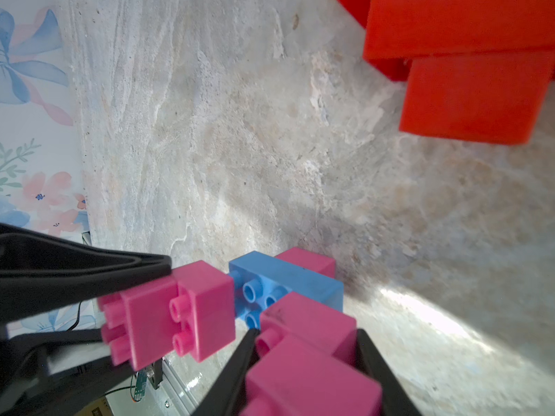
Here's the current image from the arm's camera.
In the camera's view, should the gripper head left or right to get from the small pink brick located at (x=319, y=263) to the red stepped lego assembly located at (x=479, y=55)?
right
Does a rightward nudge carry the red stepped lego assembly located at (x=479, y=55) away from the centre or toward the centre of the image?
away from the centre
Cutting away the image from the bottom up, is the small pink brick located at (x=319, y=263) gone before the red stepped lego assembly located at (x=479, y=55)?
yes
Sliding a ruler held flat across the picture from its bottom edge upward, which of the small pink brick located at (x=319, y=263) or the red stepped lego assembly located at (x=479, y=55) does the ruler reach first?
the small pink brick
